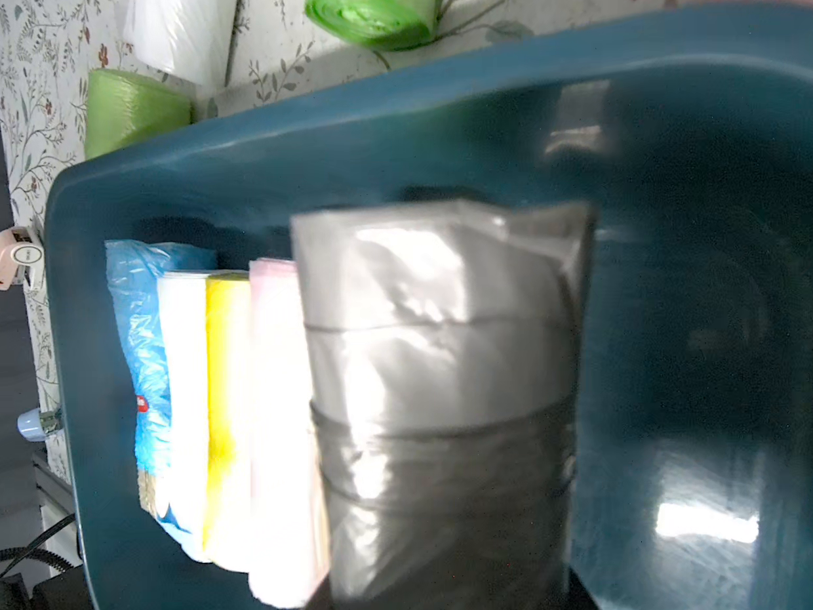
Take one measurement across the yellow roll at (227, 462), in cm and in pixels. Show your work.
Real size ~ 13.1 cm
Opposite edges: (226, 568), (229, 272)
Apparent size = sqrt((229 - 226)**2 + (568 - 272)**2) = 296 px
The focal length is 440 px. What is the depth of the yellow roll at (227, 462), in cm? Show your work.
Depth = focal length * real size / apparent size = 440 * 13.1 / 296 = 19.5 cm
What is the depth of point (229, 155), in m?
0.14
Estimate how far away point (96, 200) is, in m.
0.21
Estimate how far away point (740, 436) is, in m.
0.12
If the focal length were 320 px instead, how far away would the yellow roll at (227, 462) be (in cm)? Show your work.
Depth = focal length * real size / apparent size = 320 * 13.1 / 296 = 14.2 cm
